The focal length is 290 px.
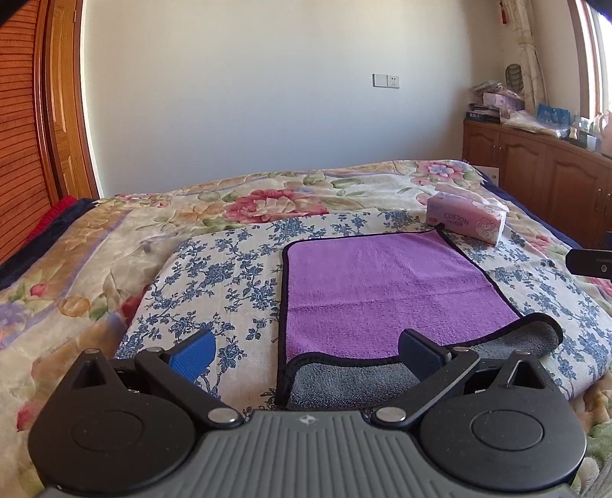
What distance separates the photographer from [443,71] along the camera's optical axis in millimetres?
1367

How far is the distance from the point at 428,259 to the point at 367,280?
116 mm

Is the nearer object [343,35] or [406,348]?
[406,348]

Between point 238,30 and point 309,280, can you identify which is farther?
point 238,30

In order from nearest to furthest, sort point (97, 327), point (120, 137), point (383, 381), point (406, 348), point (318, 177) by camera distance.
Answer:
point (406, 348) → point (383, 381) → point (97, 327) → point (318, 177) → point (120, 137)

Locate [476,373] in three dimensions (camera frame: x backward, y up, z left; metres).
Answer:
(-0.081, -0.037, -0.058)

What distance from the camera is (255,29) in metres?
1.173

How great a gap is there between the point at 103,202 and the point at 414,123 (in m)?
1.710

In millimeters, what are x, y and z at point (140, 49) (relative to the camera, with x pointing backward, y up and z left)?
(-1097, 1280, 1004)

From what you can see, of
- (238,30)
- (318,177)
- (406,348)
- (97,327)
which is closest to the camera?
(406,348)

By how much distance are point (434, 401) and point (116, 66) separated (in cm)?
203.3

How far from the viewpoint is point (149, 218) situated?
685 mm

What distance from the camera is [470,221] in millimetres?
457

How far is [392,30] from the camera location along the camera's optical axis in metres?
1.229

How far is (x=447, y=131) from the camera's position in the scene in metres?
1.581

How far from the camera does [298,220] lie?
56.4 centimetres

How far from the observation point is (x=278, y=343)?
0.277m

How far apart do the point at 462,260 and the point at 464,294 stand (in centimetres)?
9.0

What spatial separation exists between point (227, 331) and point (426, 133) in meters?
1.793

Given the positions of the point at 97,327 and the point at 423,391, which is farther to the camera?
the point at 97,327

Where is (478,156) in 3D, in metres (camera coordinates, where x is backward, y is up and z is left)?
(-1.488, 0.694, -1.083)

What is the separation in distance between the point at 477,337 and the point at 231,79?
166.1 centimetres

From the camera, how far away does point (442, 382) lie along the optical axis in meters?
0.072
